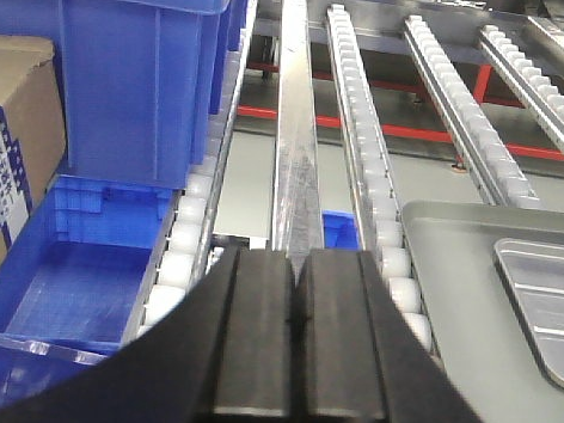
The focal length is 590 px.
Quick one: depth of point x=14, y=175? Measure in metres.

About 0.377 m from the camera.

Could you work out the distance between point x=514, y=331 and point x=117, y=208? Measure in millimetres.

Close to 956 mm.

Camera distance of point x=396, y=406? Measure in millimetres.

It's 75 mm away.

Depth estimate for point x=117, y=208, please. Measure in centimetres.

Maybe 122.7 cm.

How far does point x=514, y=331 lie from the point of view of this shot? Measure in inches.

Depth: 16.4 in.

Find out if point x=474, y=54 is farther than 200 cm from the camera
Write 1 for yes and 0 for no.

0

